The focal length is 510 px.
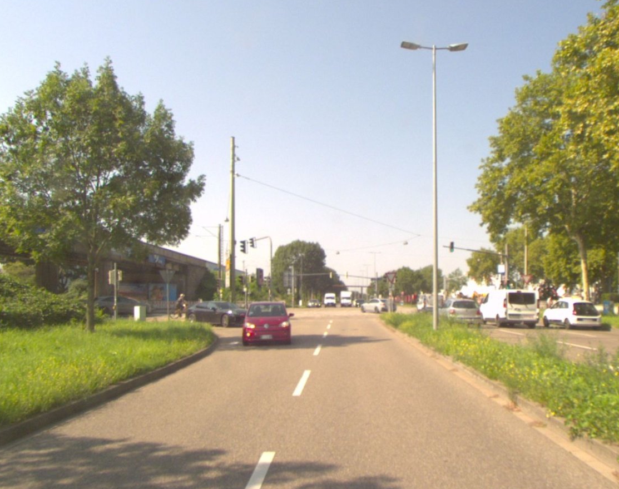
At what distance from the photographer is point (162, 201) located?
17.3 metres

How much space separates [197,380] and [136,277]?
195ft

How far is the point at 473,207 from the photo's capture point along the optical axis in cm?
3361

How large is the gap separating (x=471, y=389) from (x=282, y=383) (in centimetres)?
364

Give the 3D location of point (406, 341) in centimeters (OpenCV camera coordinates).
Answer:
(359, 352, 1778)

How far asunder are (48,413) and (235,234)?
30468mm

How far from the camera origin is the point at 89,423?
7070mm

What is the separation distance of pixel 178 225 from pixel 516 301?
18311 millimetres

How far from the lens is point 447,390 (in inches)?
330

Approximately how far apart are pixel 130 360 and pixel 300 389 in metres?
3.65

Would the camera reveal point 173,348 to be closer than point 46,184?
Yes

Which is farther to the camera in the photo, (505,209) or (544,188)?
(505,209)

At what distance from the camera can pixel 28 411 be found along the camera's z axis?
21.1ft

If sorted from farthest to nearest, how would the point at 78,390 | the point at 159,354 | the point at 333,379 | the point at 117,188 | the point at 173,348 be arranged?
the point at 117,188 → the point at 173,348 → the point at 159,354 → the point at 333,379 → the point at 78,390

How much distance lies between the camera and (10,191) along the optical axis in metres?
14.6

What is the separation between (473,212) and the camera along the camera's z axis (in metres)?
33.9

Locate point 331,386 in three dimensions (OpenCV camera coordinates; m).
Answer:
(0.44, 2.65, 9.12)

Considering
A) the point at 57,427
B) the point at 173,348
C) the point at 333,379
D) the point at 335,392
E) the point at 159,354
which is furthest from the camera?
the point at 173,348

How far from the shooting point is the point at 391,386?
355 inches

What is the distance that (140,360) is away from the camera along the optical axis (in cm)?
1090

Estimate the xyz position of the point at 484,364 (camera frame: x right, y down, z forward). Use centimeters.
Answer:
(305, 207, 836)

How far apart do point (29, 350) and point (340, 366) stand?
754 cm

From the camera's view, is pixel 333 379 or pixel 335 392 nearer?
pixel 335 392
